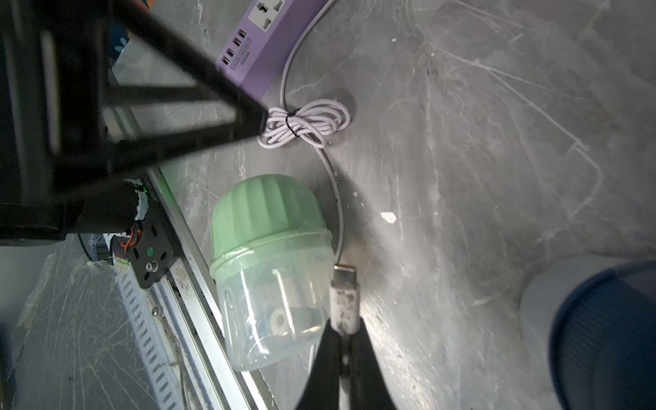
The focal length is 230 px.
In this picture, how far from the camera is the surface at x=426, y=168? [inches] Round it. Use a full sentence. Relative to the camera, the surface at x=426, y=168 sits at a depth of 8 in.
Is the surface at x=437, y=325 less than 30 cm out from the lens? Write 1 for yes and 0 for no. 1
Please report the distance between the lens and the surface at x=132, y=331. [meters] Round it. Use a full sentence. In camera coordinates, the surface at x=132, y=331 has a depth of 0.29 m.
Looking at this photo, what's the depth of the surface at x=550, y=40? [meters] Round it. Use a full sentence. The distance from the camera to the surface at x=550, y=40 is 0.17 m.
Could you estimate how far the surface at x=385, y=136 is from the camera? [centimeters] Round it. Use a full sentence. The surface at x=385, y=136 appears at a camera distance of 21 cm.
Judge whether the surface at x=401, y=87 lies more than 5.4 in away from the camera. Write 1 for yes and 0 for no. 1
